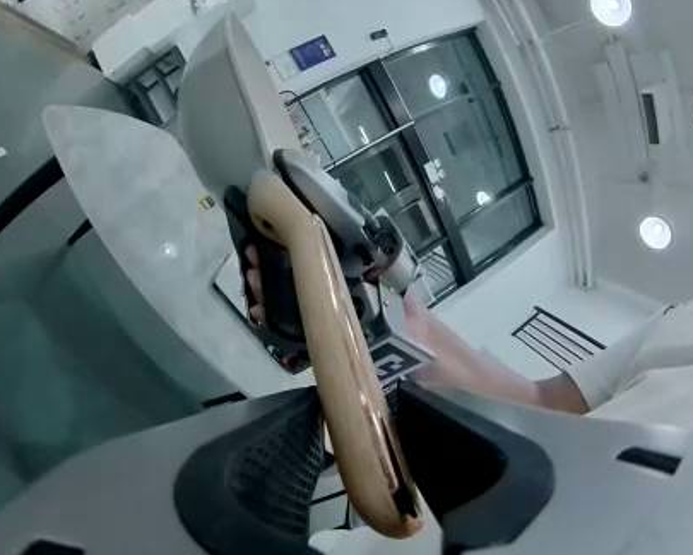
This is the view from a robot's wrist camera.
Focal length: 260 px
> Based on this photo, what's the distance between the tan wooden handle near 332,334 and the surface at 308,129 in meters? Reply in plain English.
The tan wooden handle near 332,334 and the surface at 308,129 sit about 3.07 metres from each other.
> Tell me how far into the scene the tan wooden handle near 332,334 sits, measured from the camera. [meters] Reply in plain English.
The tan wooden handle near 332,334 has a depth from the camera of 0.10 metres.
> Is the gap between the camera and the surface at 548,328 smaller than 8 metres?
yes
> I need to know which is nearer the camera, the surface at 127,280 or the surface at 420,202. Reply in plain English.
The surface at 127,280 and the surface at 420,202 differ in depth, and the closer of them is the surface at 127,280.
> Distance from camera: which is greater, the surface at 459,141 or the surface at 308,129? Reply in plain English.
When the surface at 459,141 and the surface at 308,129 are compared by camera distance, the farther is the surface at 459,141.
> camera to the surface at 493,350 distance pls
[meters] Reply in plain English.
The z-distance from the camera to the surface at 493,350 is 3.93 metres.
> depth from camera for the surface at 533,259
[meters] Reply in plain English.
From where the picture was taken, the surface at 533,259 is about 3.65 metres away.
